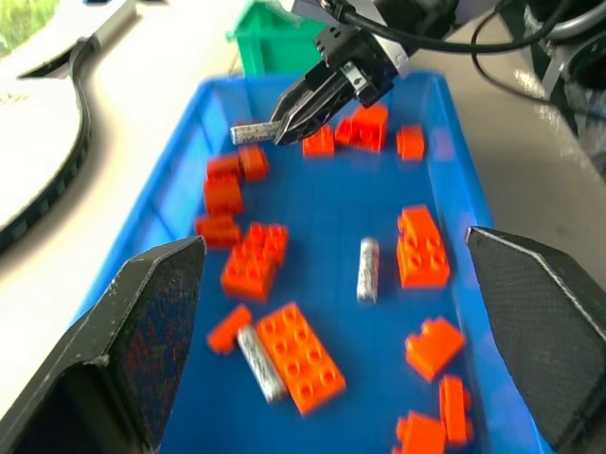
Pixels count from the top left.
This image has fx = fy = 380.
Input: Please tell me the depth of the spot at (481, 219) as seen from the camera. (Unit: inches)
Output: Somewhere near 8.8 inches.
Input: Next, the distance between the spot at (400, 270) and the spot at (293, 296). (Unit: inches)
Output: Approximately 3.1 inches.
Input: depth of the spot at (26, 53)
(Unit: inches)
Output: 22.4 inches or so.
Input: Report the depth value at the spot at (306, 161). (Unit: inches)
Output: Approximately 13.8 inches.
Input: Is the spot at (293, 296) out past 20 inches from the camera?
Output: No.
